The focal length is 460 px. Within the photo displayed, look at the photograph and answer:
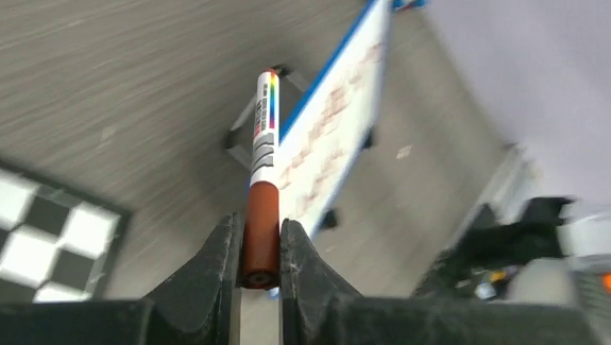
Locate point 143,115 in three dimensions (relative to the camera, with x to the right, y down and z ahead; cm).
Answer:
(-16.8, -5.9, 46.2)

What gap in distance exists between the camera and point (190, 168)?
1.571ft

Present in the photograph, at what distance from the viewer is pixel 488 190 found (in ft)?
2.76

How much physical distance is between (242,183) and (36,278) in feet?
0.77

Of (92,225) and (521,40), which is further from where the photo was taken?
(521,40)

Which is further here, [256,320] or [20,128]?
[256,320]

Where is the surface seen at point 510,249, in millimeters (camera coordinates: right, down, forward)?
(286, 109, 671)

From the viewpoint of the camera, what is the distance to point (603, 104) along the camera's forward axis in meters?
0.84

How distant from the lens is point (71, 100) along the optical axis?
41.8 centimetres

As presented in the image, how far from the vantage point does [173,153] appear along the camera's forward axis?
1.546 feet

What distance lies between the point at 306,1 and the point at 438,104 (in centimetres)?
30.2

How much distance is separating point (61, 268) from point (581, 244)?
60.7 cm

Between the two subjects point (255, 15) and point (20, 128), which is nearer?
point (20, 128)

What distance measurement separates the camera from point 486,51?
901 mm

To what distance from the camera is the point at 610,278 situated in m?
0.90

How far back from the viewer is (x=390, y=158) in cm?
69.5

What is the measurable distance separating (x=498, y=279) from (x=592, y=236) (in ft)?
0.66

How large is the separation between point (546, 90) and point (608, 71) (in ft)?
0.32

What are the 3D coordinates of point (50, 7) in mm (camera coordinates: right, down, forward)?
(-252, -163, 429)

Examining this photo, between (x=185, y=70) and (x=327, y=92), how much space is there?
0.613 ft

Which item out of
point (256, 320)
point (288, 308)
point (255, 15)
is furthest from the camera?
point (255, 15)

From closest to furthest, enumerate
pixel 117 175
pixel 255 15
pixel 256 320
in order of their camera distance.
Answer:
pixel 117 175 < pixel 256 320 < pixel 255 15

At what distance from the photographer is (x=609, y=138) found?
86.7 cm
